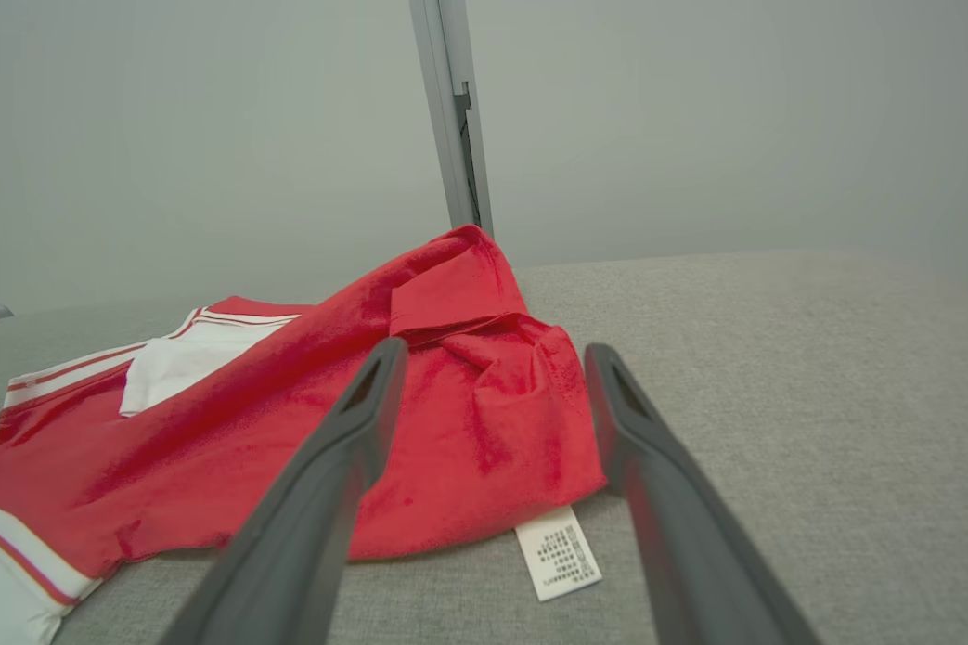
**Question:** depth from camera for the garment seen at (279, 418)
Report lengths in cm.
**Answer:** About 25.0 centimetres.

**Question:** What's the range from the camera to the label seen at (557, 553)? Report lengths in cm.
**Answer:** The depth is 17.6 centimetres.

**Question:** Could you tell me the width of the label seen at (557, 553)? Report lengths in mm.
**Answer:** Around 25 millimetres across.

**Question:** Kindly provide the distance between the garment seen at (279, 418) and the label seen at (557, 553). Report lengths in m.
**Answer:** Around 0.167 metres.

